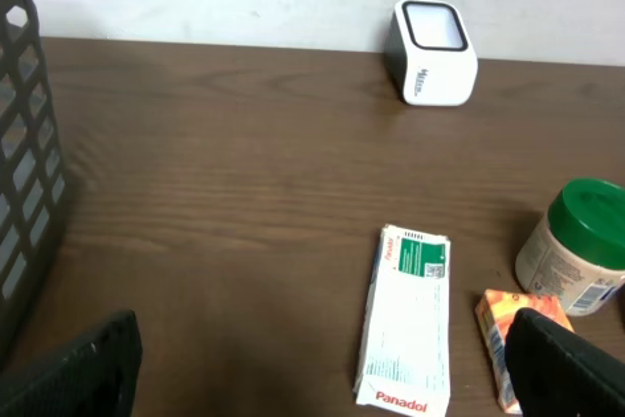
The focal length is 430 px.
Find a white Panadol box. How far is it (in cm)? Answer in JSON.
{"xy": [404, 362], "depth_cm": 25.6}
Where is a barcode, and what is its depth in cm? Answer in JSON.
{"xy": [595, 290], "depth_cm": 28.8}
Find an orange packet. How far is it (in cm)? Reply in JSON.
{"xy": [501, 303], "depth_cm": 28.7}
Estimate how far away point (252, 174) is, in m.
0.400
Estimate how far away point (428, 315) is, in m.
0.282
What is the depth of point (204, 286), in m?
0.307
